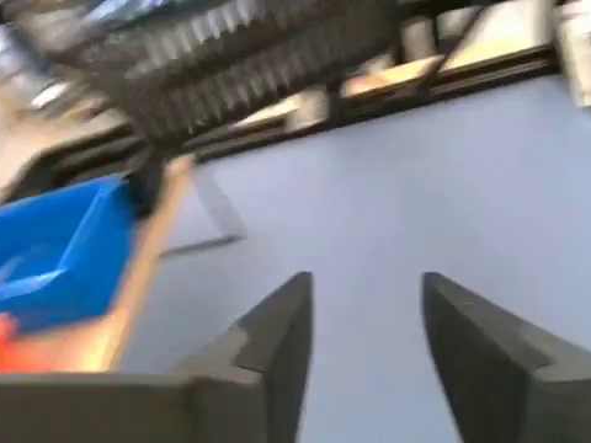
Please estimate how far the blue basket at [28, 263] lies ahead of the gripper tips along its pointing axis.
Answer:
9.0 inches.
Is the gripper to the left of the blue basket in the image?
Answer:
No.
